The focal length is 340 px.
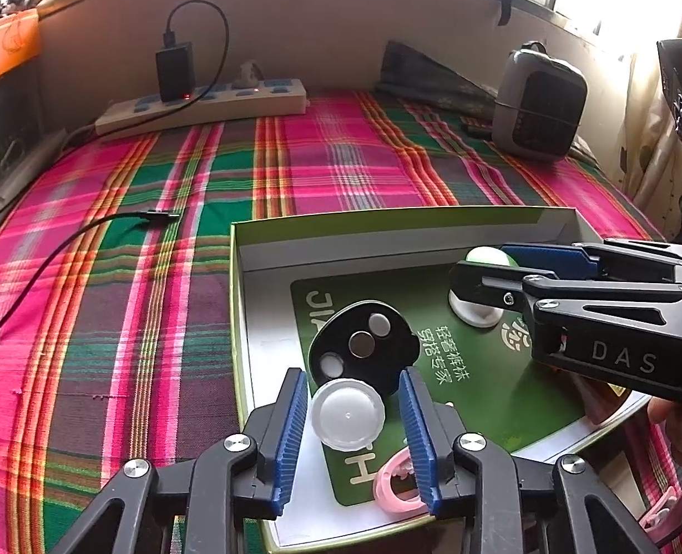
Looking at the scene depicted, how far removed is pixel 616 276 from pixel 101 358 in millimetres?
266

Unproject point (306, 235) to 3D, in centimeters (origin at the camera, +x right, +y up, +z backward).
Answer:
(-1.8, 2.2, -18.0)

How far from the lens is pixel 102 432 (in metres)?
0.117

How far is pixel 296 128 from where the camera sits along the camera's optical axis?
0.331 m

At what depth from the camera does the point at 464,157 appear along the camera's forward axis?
0.325 meters

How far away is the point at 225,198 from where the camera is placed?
236 millimetres

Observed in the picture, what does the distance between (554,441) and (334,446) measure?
0.111m

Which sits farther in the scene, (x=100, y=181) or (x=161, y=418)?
(x=100, y=181)

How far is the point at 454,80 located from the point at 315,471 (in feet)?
1.602

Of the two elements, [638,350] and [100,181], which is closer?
[638,350]

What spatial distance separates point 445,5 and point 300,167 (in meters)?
0.367

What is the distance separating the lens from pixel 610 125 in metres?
0.514

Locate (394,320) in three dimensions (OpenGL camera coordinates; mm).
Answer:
(23, -19, -145)

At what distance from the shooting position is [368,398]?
11.8cm

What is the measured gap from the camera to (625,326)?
0.067 metres

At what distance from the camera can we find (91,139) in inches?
12.17

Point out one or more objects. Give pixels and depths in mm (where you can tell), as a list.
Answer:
- open green-rimmed box [379,216]: 183 mm
- black disc [363,345]: 135 mm
- pink ring [396,484]
- clear white lid [347,413]
- power strip [207,104]: 326 mm
- loose black cable [46,262]

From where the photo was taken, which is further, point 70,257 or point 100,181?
point 100,181
